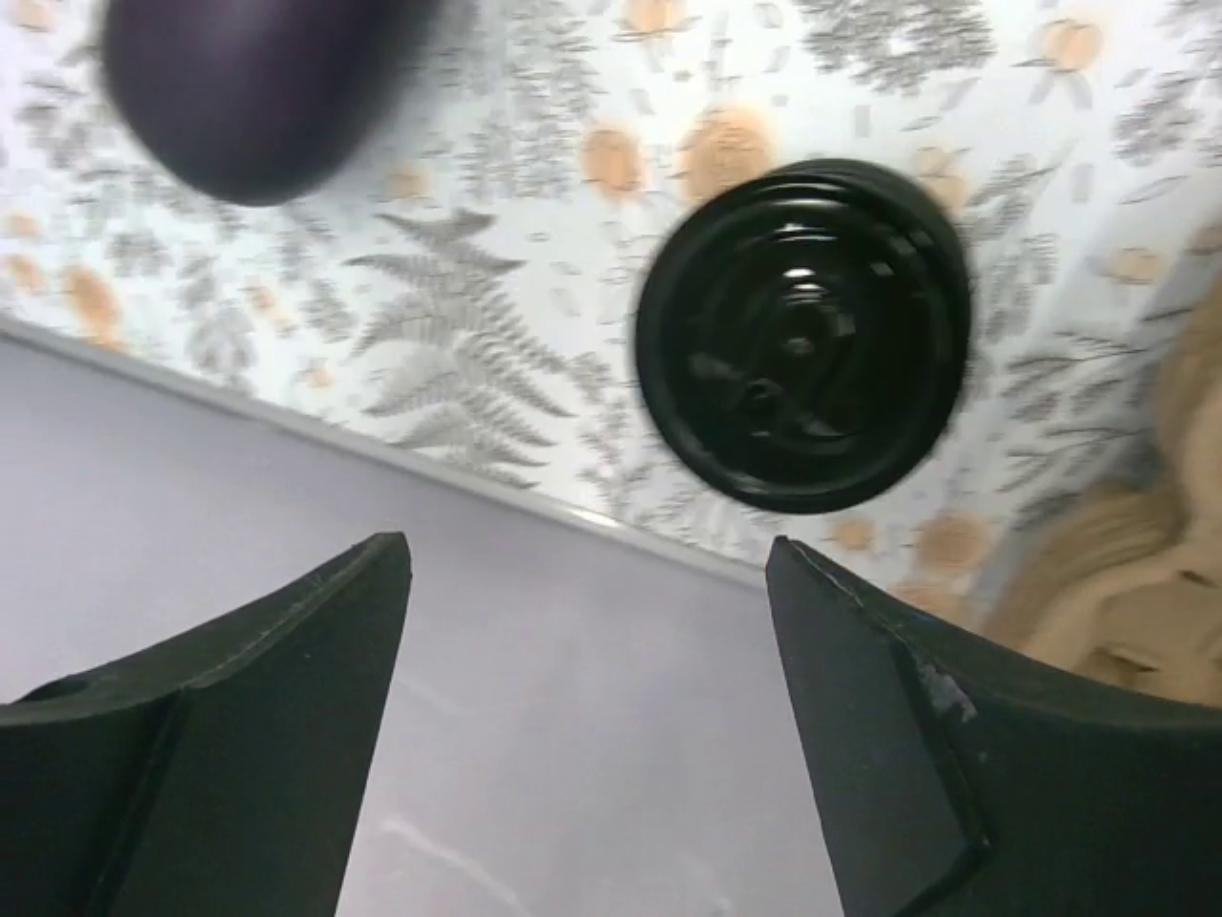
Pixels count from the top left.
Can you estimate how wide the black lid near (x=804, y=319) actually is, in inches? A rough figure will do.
3 in or so.
